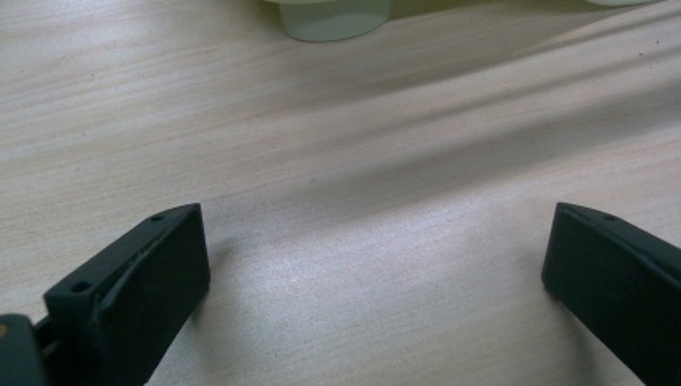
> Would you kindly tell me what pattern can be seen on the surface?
It has a light wood-grain pattern of fine streaks.
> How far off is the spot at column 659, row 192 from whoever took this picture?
114 mm
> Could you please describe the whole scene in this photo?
The photo looks onto a pale surface, with two dark gripper fingers reaching in from the lower left and lower right. At the top edge, parts of pale greenish objects are visible but mostly cut off by the frame. Soft shadows fall across the surface, and the space between the fingers is empty.
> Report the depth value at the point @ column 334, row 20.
140 mm
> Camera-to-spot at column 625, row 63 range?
139 mm
